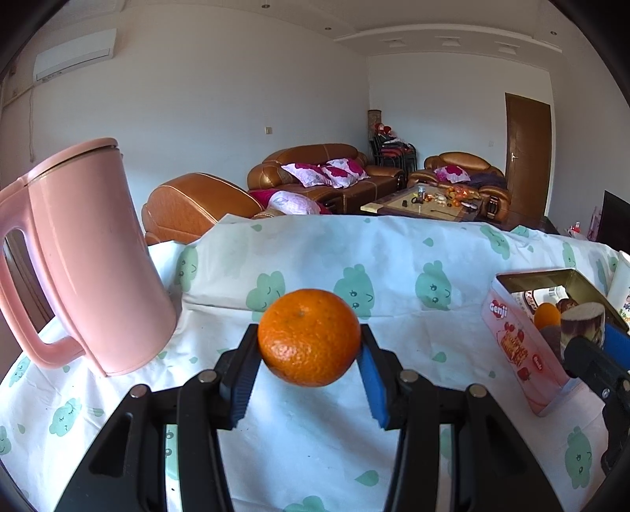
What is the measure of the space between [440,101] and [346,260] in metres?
4.49

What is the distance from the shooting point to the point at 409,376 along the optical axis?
0.247 feet

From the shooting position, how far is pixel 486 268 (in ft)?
0.78

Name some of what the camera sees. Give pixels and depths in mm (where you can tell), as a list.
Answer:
- pink kettle [86, 256]
- box [519, 354]
- sugarcane [583, 324]
- tangerine [308, 336]: 93 mm

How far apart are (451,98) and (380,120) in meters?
1.47

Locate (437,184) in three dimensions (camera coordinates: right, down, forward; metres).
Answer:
(1.781, -1.167, 2.816)

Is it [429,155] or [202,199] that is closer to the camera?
[202,199]

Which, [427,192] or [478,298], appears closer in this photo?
[478,298]

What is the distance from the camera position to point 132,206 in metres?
0.19

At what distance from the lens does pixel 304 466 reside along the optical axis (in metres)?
0.11

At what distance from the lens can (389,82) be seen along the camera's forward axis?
10.729ft

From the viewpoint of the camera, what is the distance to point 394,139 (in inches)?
136.88

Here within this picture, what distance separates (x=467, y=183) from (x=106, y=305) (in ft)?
12.04

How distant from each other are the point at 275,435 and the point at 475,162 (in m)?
4.13

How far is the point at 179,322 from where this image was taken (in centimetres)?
24.0

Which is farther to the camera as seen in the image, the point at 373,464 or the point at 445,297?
the point at 445,297

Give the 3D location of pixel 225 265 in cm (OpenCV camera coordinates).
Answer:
(-9.9, -0.5, 27.6)

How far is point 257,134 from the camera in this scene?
92.84 inches
